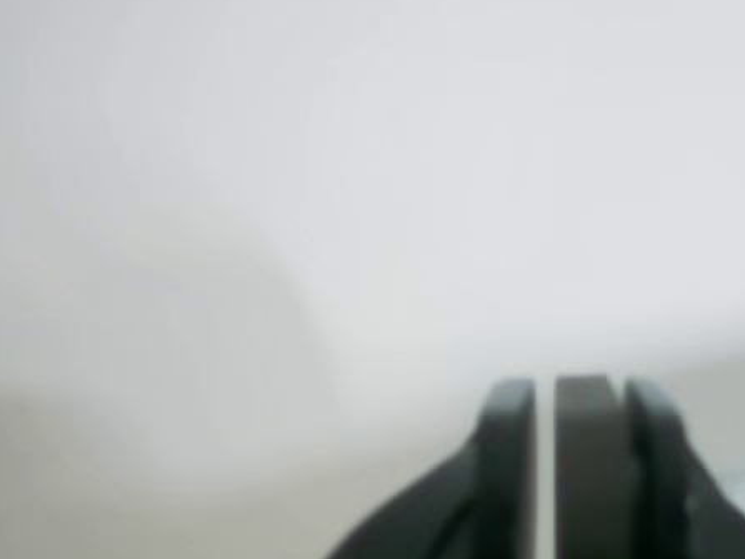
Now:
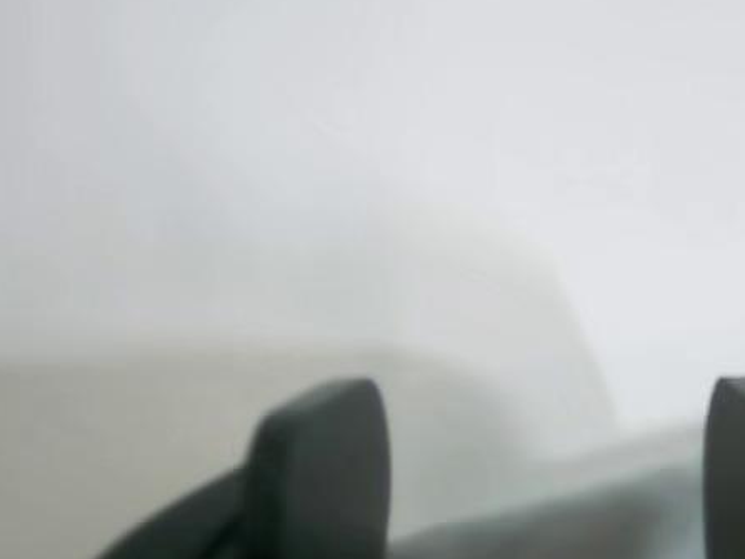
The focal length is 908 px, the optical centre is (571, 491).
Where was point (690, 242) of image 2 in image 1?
[661, 250]
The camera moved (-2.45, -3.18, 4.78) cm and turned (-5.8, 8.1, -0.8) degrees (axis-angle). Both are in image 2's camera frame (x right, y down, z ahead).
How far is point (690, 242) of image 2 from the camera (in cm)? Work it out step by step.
Same point in image 1: (661, 250)
Lens distortion: small
Corrected for the turn = (661, 250) rotated by (5.8, -8.1, 0.8) degrees = (537, 150)
Disparity in x = 537 - 690 = -153 px
Pixels from centre = 537 - 571 = -34 px
Depth = (focal length · move right - pixels from centre · move ahead) / disparity = (908 · (-2.45) - (-34) · 4.78) / (-153) = (-2224.6 - (-162.52)) / (-153) = -2062.08 / (-153) = 13.5 cm
